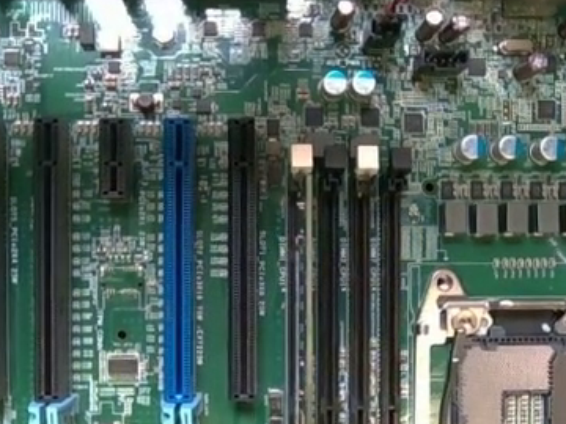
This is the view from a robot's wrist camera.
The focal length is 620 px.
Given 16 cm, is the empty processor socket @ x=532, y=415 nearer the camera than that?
No

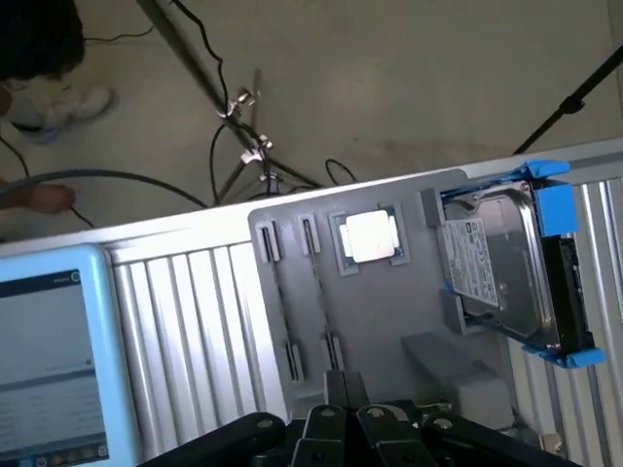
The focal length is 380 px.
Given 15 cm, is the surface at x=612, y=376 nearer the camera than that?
No

